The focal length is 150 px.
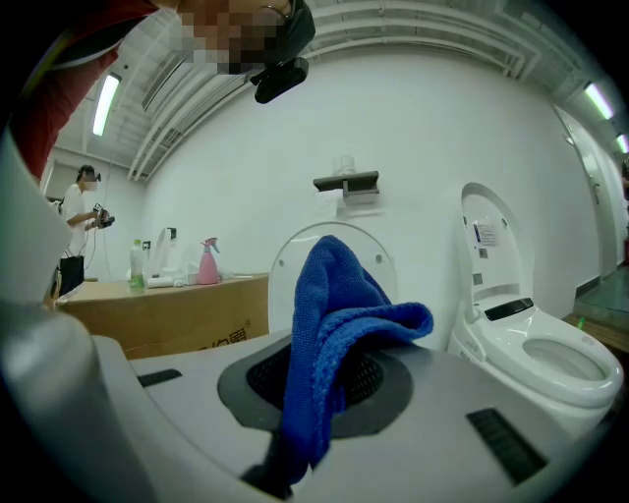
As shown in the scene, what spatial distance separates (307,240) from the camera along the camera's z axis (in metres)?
0.436

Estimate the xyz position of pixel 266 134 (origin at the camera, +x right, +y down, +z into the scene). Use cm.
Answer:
(-39.8, -92.6, 93.4)

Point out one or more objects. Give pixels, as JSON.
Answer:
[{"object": "crumpled blue cloth", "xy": [329, 294]}]

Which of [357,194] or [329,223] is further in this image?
[357,194]

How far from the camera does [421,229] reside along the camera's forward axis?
601 millimetres

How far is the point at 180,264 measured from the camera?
113.0 centimetres

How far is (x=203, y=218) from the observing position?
1055 mm

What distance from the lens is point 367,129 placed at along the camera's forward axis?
2.314 ft

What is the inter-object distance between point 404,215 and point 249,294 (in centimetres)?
79.4

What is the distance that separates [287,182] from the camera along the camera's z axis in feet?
2.725

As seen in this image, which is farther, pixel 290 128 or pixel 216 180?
pixel 216 180

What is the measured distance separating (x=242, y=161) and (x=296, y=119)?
0.520 metres

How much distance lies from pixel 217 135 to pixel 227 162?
0.626 metres

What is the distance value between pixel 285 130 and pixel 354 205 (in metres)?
0.800

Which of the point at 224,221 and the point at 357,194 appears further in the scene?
the point at 224,221

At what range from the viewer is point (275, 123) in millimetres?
922

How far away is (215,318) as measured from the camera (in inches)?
16.98

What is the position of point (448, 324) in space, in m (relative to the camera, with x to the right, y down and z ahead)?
(0.610, 0.334, 0.521)
